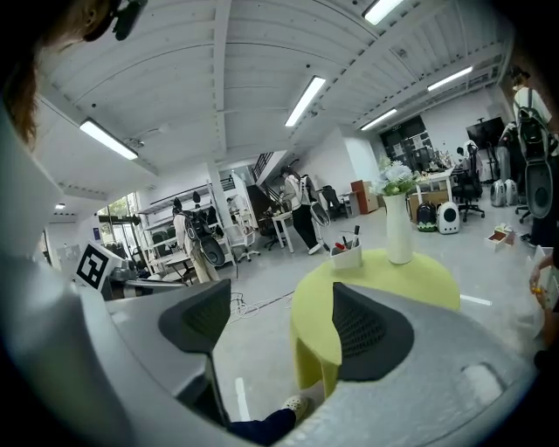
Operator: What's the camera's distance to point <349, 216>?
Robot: 11.9 ft or so.
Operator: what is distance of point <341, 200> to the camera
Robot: Estimated at 12.6 ft.
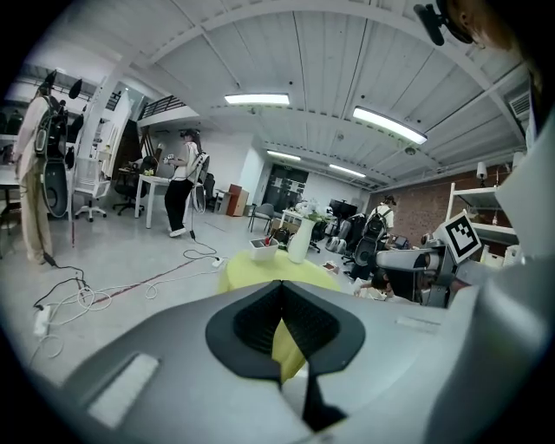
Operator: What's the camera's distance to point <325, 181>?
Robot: 15.5 ft or so.
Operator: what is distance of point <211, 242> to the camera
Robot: Estimated at 6.3 ft.
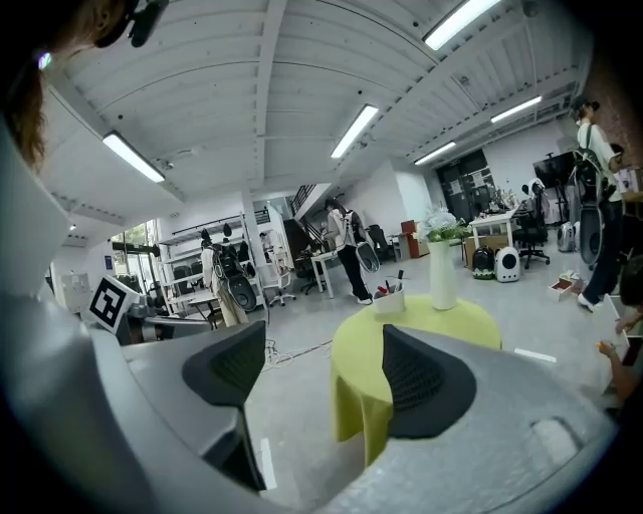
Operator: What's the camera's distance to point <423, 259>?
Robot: 10.5 ft or so.
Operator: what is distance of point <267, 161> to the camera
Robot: Estimated at 8.8 ft.
